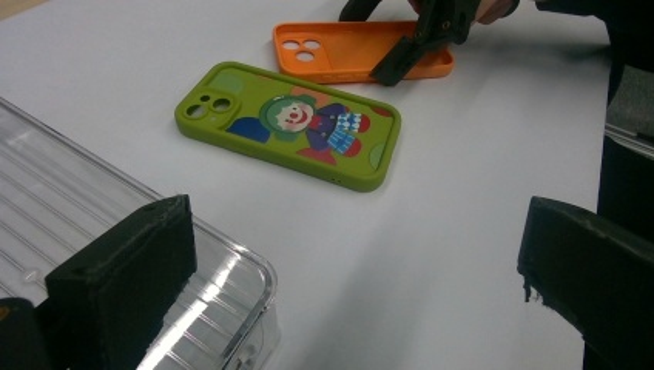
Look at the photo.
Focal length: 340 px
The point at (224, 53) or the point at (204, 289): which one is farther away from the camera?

point at (224, 53)

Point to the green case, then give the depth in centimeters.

(289, 125), 23 centimetres

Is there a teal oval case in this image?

No

